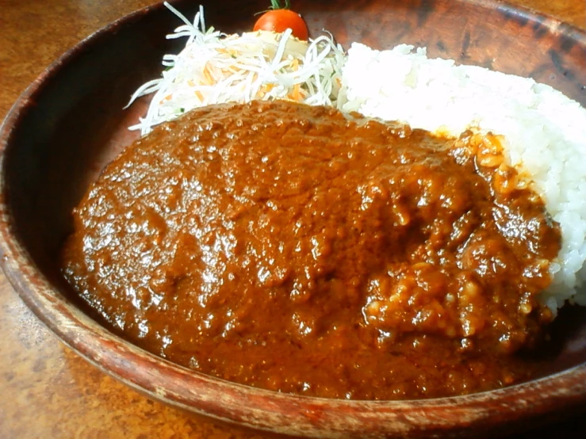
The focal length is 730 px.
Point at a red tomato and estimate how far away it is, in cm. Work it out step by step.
Location: (282, 23)
Opposite edges: (258, 18), (306, 27)
Size in pixels = sqrt((306 - 258)**2 + (27 - 18)**2) = 49 px
Physical size ~ 2.5 cm
Depth = focal length * physical size / size in pixels = 730 * 2.5 / 49 = 37.2 cm
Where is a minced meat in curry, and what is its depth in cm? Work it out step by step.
Location: (317, 252)
Opposite edges: (75, 224), (547, 280)
Size in pixels = sqrt((547 - 75)**2 + (280 - 224)**2) = 475 px
Physical size ~ 16.5 cm
Depth = focal length * physical size / size in pixels = 730 * 16.5 / 475 = 25.4 cm
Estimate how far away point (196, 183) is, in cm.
26.4
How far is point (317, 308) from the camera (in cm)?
24.5
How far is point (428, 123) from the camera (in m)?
0.31
